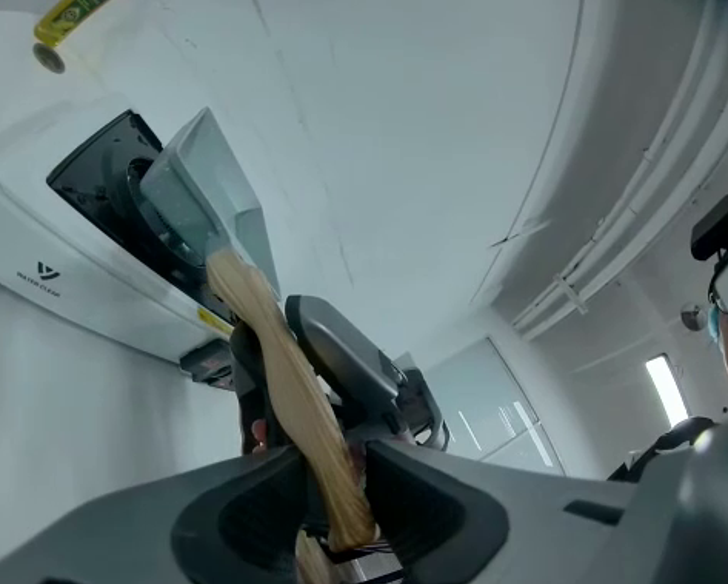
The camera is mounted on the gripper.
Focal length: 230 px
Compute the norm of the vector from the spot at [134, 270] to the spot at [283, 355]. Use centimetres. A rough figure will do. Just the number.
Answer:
12
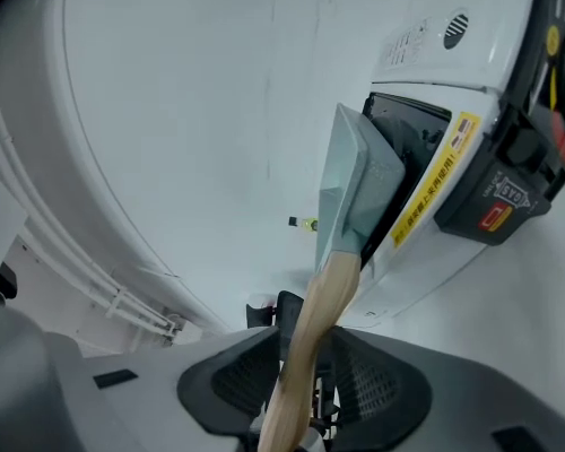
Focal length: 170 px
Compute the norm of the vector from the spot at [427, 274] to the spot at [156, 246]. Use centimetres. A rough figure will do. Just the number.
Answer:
171
